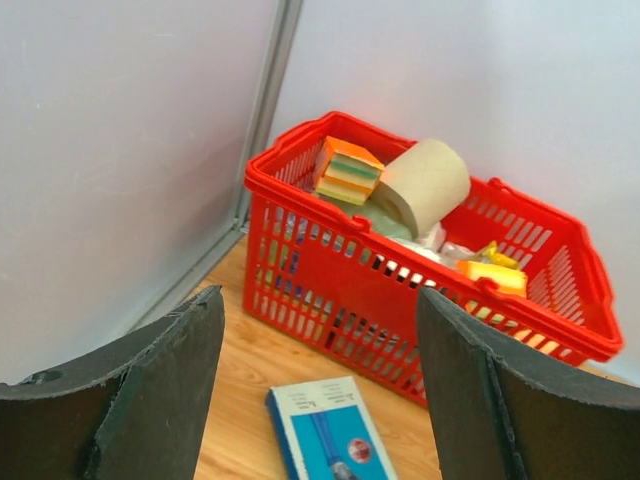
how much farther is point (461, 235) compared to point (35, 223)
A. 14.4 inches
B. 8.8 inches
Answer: A
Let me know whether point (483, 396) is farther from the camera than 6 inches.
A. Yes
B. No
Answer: B
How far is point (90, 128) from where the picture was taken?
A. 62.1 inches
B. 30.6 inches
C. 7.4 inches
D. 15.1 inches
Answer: D
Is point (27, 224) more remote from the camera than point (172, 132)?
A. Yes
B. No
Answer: B
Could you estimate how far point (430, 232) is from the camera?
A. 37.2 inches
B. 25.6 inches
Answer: B
